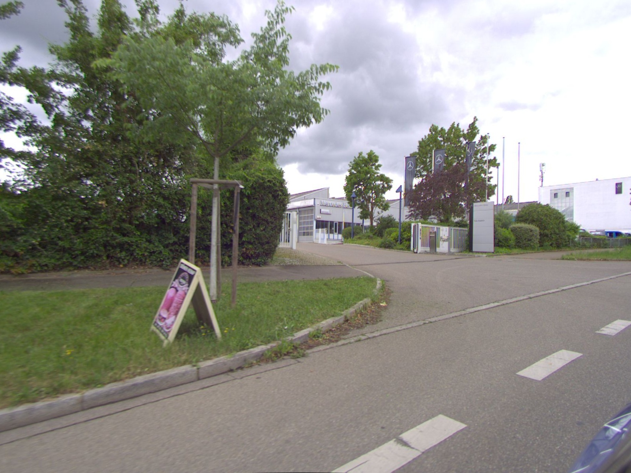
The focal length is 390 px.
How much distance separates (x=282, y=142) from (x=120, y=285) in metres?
4.41

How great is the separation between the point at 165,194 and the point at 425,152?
3137cm

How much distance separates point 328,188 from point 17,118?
55704mm

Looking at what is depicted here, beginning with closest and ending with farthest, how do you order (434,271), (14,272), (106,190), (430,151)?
(14,272), (106,190), (434,271), (430,151)

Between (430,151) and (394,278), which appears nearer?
(394,278)

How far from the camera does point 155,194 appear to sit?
403 inches

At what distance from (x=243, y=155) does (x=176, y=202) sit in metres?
3.17

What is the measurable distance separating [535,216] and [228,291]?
91.4 feet

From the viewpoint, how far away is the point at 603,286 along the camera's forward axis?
11502 mm

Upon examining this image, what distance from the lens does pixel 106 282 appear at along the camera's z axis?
314 inches

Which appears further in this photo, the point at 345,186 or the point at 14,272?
the point at 345,186

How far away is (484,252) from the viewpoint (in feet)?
76.4

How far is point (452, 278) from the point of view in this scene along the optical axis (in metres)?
12.3

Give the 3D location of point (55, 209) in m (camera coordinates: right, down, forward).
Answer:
(-6.05, -0.62, 8.91)

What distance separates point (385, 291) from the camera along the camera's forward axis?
928 cm

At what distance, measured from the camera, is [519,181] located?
34.9m

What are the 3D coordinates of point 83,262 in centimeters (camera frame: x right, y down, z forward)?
(-561, 60, 931)

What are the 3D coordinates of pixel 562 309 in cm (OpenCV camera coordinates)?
(489, 138, 795)

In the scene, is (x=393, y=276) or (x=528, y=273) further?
(x=528, y=273)

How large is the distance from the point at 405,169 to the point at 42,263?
3163 centimetres

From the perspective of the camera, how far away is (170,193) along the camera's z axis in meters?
11.8

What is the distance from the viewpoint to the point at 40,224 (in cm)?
890

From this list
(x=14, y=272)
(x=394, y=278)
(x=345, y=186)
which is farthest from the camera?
(x=345, y=186)
